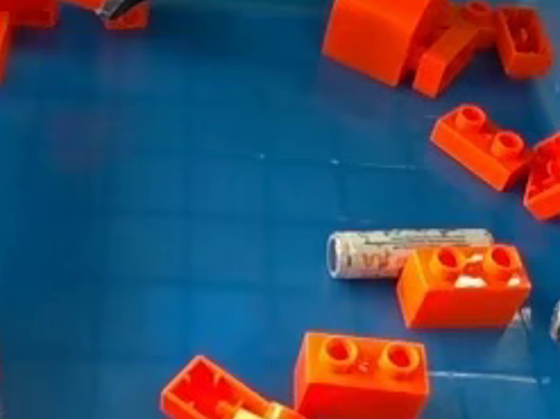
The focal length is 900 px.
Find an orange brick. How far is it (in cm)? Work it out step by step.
Position in the image: (352, 379)
Edges: (295, 375), (430, 387)
Size in pixels = √((430 - 295)² + (387 - 375)²) = 136 px
Real size ≈ 3.3 cm
Distance from the camera = focal length · real size / size in pixels = 900 · 3.3 / 136 = 21.8 cm
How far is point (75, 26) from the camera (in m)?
0.33
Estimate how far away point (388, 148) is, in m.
0.30
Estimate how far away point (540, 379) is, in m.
0.25
